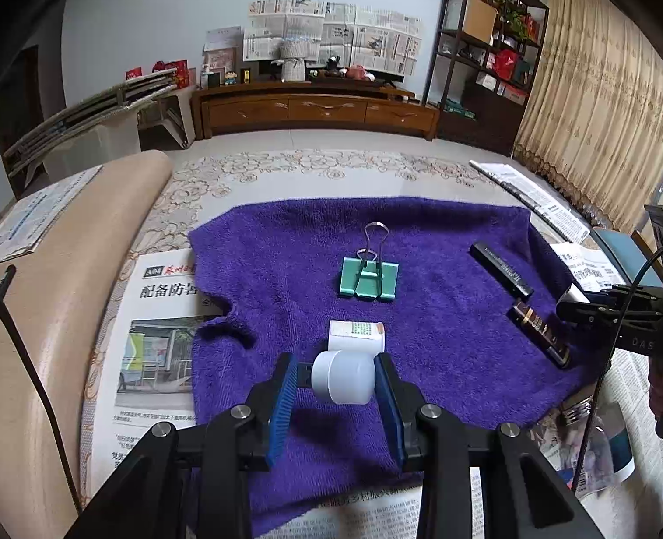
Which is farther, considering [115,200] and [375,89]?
[375,89]

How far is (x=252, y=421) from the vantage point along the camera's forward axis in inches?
2.66

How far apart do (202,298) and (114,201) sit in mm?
175

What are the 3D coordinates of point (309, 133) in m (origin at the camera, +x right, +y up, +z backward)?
(-0.153, 0.949, -1.708)

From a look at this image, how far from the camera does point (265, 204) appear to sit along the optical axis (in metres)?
0.220

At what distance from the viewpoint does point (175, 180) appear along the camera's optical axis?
1.087ft

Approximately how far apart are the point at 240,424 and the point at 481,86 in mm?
2804

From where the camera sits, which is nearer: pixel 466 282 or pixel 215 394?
pixel 215 394

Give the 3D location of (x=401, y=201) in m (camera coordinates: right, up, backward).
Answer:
(0.066, 0.066, -0.246)

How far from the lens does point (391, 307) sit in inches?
7.65

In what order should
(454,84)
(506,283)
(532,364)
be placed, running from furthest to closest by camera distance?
1. (454,84)
2. (506,283)
3. (532,364)

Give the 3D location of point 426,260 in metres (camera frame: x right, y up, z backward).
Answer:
(0.086, 0.009, -0.236)

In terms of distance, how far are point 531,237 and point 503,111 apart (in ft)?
8.564

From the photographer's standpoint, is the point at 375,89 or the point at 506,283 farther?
the point at 375,89

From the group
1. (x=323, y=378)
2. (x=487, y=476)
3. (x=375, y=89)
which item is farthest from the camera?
(x=375, y=89)

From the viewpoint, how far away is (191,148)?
60.01 inches

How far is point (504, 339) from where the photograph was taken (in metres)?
0.180

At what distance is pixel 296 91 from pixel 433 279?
6.213 ft

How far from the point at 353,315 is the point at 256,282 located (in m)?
0.074

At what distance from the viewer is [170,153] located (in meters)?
1.512

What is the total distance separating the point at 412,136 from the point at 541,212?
1.869 meters

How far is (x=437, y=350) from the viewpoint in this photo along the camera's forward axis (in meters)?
0.172

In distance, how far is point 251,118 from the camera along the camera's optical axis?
1626 mm
